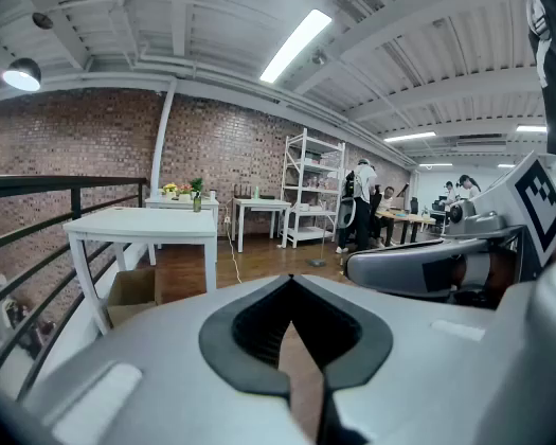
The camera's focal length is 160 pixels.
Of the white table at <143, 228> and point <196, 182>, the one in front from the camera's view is the white table at <143, 228>.
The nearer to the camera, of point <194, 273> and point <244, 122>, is point <194, 273>.
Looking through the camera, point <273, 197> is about 9.1 feet away.
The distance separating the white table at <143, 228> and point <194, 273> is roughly 3.6 feet.
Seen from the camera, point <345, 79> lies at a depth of 5.9 feet.
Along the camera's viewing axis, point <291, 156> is 9.0 feet out.
